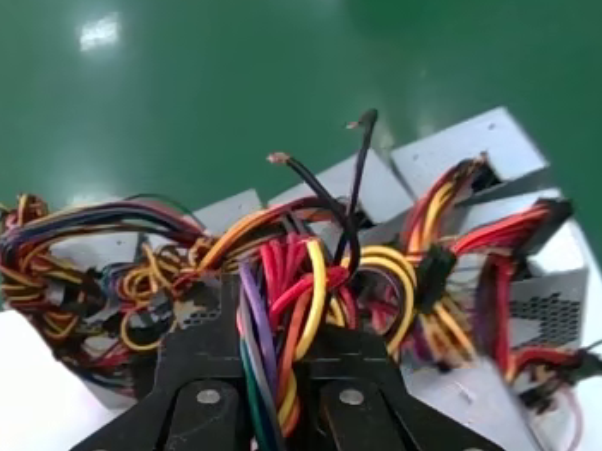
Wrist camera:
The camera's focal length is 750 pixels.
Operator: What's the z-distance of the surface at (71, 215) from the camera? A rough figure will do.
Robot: I'd estimate 0.5 m.
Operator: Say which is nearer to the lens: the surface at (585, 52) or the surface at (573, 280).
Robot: The surface at (573, 280) is the nearer one.
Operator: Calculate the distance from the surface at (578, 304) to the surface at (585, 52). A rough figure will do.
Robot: About 1.3 m, straight-line.
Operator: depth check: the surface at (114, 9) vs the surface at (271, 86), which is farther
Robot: That would be the surface at (114, 9).
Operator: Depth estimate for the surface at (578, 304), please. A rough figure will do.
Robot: 0.5 m or so.
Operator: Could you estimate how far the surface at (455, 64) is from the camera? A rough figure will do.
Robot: The camera is 1.7 m from the surface at (455, 64).
